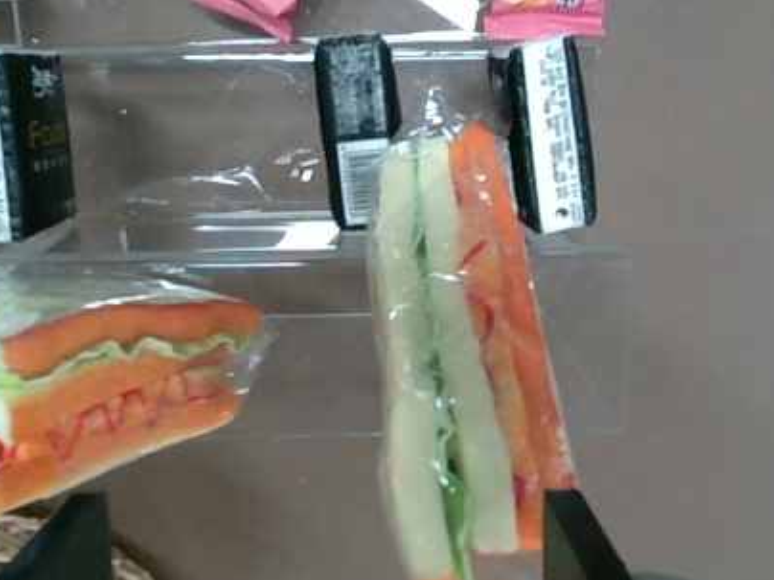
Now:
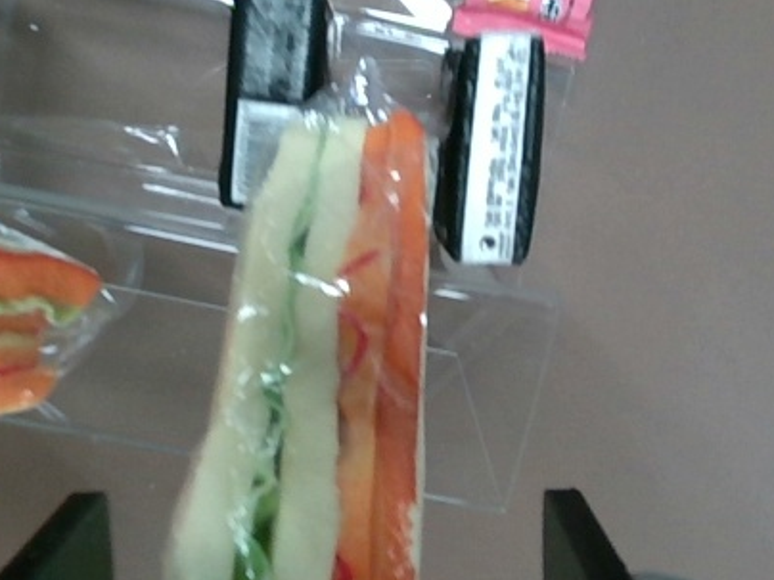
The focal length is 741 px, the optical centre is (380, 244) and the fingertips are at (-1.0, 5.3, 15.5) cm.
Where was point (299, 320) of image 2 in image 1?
[438, 306]
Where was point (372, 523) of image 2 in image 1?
[532, 445]
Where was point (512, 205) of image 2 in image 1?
[575, 178]
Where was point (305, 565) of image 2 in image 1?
[492, 483]
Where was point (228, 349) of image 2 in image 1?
[392, 339]
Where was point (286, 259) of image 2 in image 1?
[414, 262]
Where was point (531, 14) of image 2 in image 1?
[551, 6]
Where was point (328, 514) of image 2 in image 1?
[498, 444]
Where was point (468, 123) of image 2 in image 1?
[525, 119]
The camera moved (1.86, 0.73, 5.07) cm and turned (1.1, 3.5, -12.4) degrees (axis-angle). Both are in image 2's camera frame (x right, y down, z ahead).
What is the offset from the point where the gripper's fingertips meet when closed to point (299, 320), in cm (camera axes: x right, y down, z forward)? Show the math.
Match in image 1: (438, 306)
Lens distortion: small
Corrected for the turn = (438, 306) rotated by (-1.1, -3.5, 12.4) degrees = (377, 326)
Disparity in x = 377 - 299 = 78 px
Pixels from centre = 377 - 380 = -3 px
Depth = (focal length × move right - pixels from centre × move ahead) / disparity = (741 × 1.86 - (-3) × 5.07) / 78 = (1378.26 - (-15.21)) / 78 = 1393.47 / 78 = 17.9 cm
Right of the camera = (x - centre x) × depth / focal length = (299 - 380) × 17.9 / 741 = -2.0 cm
Down from the camera = (y - centre y) × depth / focal length = (320 - 244) × 17.9 / 741 = 1.8 cm
Offset = (right, down, depth) - fingertips = (-2.0, 1.8, 17.9) - (-1.0, 5.3, 15.5) = (-1.0, -3.5, 2.4) cm
Between the fingers? no
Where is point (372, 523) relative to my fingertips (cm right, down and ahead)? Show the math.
Match in image 1: (532, 445)
Lens distortion: small
Corrected for the turn = (532, 445) rotated by (-1.1, -3.5, 12.4) degrees = (439, 481)
Disparity in x = 439 - 372 = 67 px
Pixels from centre = 439 - 380 = 59 px
Depth = (focal length × move right - pixels from centre × move ahead) / disparity = (741 × 1.86 - 59 × 5.07) / 67 = (1378.26 - 299.13) / 67 = 1079.13 / 67 = 16.1 cm
Right of the camera = (x - centre x) × depth / focal length = (372 - 380) × 16.1 / 741 = -0.2 cm
Down from the camera = (y - centre y) × depth / focal length = (523 - 244) × 16.1 / 741 = 6.1 cm
Offset = (right, down, depth) - fingertips = (-0.2, 6.1, 16.1) - (-1.0, 5.3, 15.5) = (0.8, 0.8, 0.6) cm
Between the fingers? maybe
